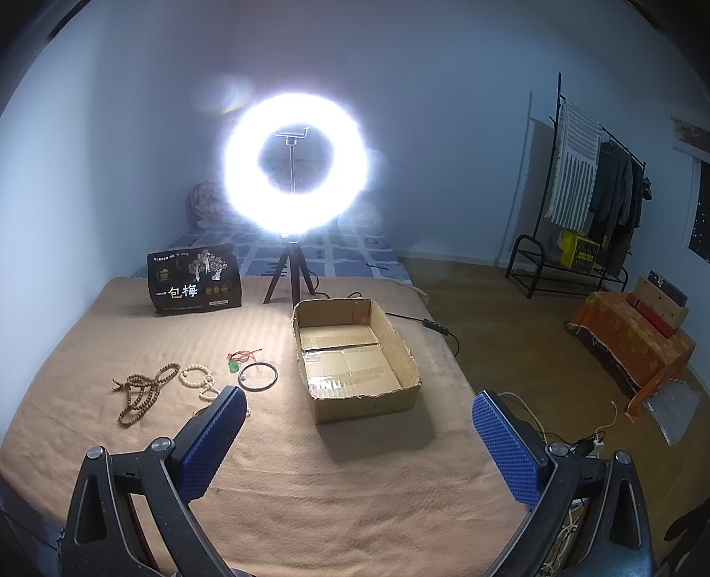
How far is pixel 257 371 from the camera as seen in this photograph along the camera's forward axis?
0.454 m

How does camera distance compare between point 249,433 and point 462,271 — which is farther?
point 462,271

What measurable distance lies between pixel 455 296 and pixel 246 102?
1.790m

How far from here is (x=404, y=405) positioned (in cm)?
40.1

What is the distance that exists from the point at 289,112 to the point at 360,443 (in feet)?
1.903

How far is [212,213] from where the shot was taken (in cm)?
115.9

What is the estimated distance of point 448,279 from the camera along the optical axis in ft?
5.719

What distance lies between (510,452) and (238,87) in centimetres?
197.7

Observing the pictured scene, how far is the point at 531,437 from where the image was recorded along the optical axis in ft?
0.234

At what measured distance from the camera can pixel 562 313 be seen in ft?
4.921

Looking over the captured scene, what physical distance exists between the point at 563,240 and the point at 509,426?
7.550 ft

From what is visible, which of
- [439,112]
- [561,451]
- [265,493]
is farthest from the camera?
[439,112]

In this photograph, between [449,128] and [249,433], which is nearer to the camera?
[249,433]

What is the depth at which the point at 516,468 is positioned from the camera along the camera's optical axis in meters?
0.068

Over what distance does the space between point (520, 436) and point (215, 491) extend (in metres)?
0.356

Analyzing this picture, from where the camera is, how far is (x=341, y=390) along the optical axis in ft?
1.412

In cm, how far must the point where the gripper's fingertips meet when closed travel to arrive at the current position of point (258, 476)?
27.6

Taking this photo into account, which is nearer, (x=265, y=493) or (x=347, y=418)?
(x=265, y=493)

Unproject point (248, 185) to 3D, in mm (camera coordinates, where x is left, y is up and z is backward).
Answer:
(222, 252, -488)

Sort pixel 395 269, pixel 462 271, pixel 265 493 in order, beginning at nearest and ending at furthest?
pixel 265 493 < pixel 395 269 < pixel 462 271

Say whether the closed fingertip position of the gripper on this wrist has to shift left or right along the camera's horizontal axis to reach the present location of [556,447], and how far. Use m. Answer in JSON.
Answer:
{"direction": "right", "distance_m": 0.065}

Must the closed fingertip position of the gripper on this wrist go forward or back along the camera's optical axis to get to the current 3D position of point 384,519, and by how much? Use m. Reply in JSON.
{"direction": "forward", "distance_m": 0.131}

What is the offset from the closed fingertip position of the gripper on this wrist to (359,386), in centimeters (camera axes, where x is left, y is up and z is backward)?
(-0.3, -9.5, -31.3)

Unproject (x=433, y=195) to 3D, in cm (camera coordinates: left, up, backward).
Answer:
(-54.7, 80.3, -177.5)

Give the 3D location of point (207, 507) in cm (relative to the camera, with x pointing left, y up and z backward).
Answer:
(18.8, -24.9, -23.4)

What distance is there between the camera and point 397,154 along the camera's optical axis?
159.9cm

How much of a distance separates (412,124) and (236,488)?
6.440 ft
